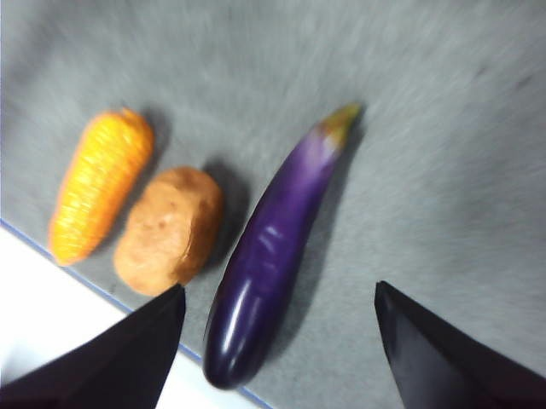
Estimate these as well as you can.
Input: Please say distance from gripper finger tip until the eggplant at <269, 256>.
1. 2.2 in 2. 4.2 in
Output: 2.
